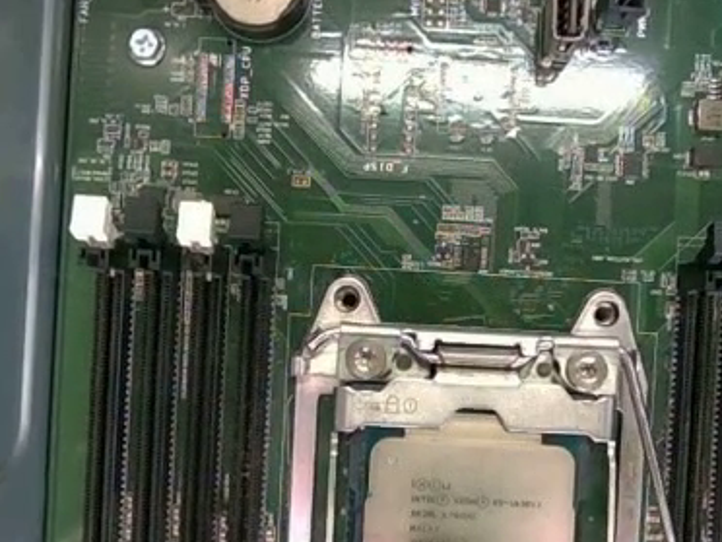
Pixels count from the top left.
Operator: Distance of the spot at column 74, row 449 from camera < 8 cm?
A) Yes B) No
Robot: B
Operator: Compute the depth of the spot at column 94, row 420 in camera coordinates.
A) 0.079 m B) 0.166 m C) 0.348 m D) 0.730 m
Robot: B
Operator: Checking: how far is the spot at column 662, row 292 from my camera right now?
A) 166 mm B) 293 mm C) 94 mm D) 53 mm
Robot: A
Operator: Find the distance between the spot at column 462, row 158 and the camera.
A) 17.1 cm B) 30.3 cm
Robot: A
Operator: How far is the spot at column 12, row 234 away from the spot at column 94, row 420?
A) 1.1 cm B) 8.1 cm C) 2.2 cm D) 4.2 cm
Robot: D
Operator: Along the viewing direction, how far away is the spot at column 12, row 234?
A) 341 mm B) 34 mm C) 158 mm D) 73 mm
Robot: C
